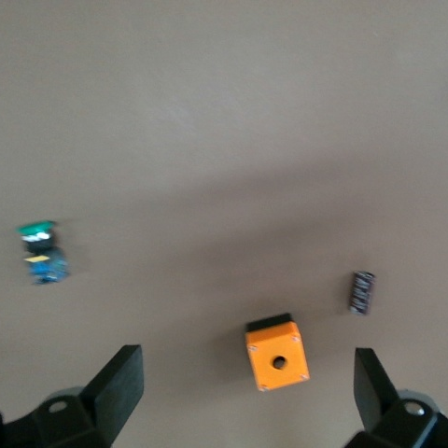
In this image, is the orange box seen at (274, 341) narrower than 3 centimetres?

no

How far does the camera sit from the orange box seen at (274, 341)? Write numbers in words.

fifty centimetres

